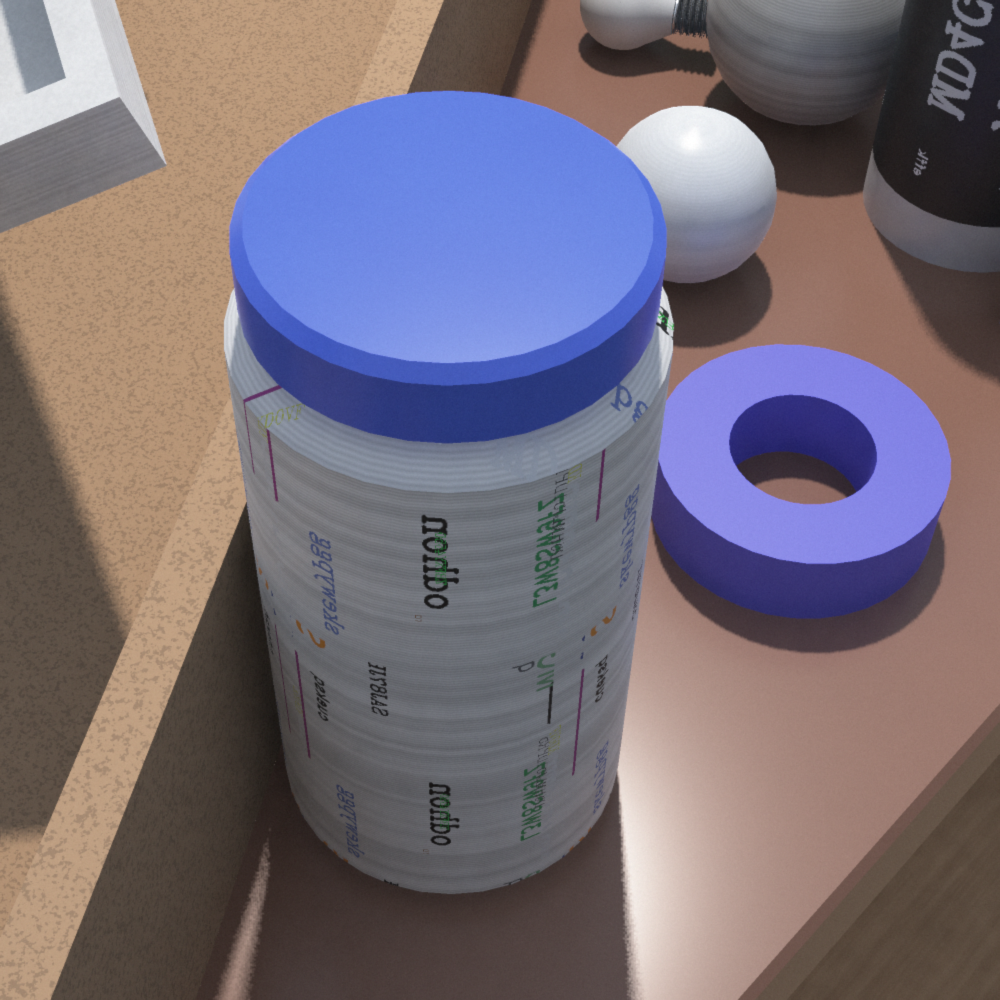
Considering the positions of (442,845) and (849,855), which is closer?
(442,845)

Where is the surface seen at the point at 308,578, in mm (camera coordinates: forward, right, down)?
(258, -29, 12)

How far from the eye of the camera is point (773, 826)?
1.102 feet

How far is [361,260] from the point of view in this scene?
0.231 meters

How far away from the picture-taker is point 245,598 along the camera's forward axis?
11.77 inches

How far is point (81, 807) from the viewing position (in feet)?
0.824

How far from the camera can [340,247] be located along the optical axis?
0.233 metres

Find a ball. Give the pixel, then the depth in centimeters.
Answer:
(705, 188), 40.3 centimeters

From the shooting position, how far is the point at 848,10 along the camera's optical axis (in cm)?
43.4

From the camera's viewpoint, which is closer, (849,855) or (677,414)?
(849,855)

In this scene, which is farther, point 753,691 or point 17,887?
point 753,691

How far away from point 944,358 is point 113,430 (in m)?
0.199

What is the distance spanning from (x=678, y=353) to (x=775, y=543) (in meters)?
0.078

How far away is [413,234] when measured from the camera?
0.770ft

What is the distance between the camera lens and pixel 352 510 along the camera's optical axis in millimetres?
238

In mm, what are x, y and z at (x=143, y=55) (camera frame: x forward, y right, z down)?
(488, -101, -125)

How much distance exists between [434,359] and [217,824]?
0.400 ft

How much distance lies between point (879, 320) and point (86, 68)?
0.220m
